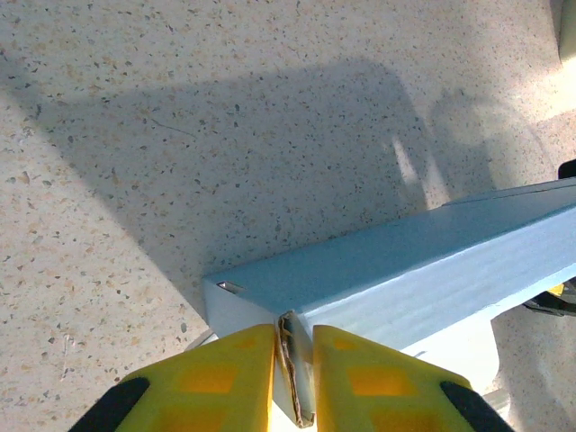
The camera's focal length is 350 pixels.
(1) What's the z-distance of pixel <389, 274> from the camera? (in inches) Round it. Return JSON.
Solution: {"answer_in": 4}
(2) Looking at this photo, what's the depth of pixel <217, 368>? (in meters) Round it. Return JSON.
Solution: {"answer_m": 0.07}
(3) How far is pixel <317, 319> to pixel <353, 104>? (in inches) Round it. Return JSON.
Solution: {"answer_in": 9}
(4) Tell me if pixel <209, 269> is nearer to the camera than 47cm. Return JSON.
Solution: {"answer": true}
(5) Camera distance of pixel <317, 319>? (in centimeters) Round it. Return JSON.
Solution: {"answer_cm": 9}
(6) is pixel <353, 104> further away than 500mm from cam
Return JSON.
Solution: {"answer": false}
